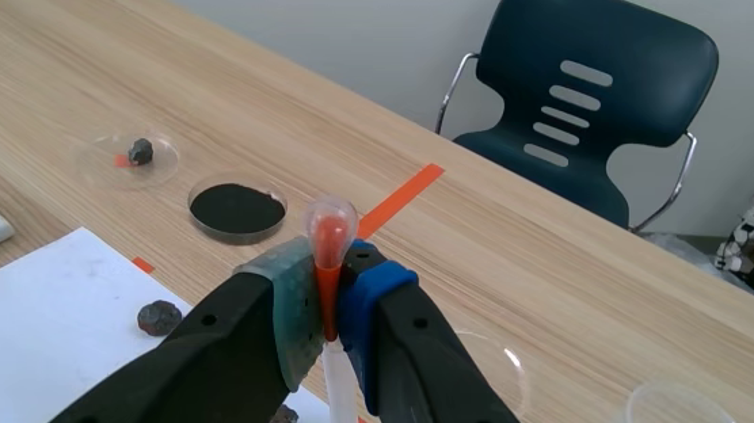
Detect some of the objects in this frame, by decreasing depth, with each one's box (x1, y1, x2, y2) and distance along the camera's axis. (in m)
dark rock: [127, 138, 153, 165]; 0.504 m
petri dish: [76, 127, 179, 190]; 0.502 m
petri dish: [187, 174, 287, 245]; 0.487 m
petri dish: [454, 328, 530, 416]; 0.425 m
dark rock: [137, 300, 183, 336]; 0.372 m

